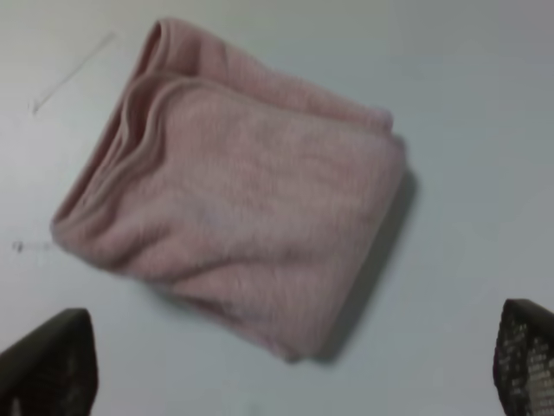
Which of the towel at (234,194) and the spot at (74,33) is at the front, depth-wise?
The towel at (234,194).

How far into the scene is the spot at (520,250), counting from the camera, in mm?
394 mm.

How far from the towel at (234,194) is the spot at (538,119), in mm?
255 mm.

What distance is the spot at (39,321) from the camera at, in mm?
364 mm.

